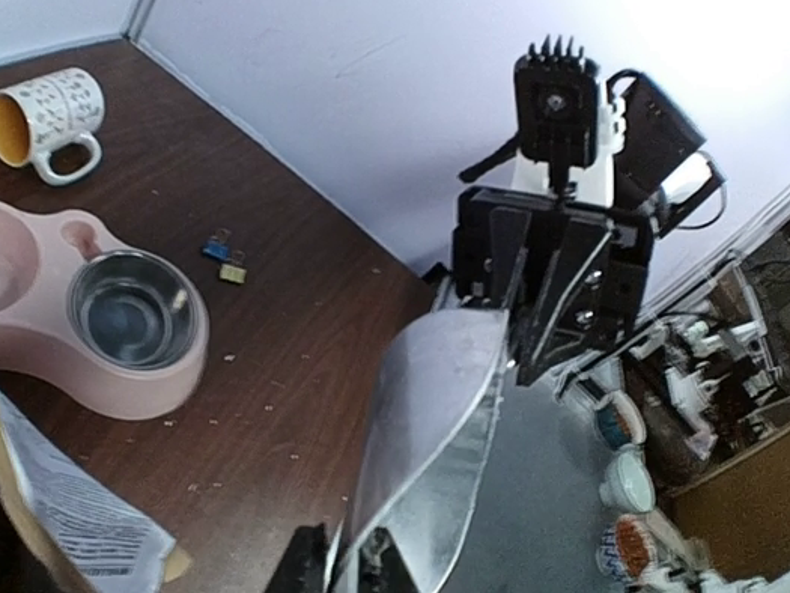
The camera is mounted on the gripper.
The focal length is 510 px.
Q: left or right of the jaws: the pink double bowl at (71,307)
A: left
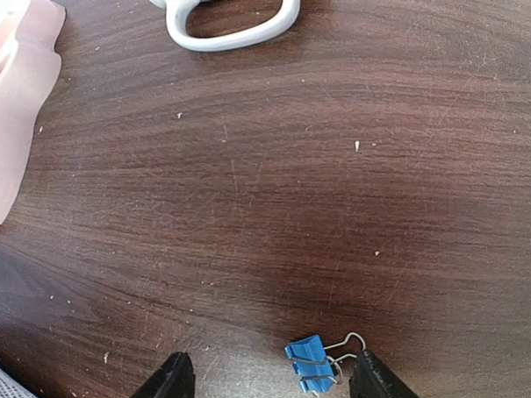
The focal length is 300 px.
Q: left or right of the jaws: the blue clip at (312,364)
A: right
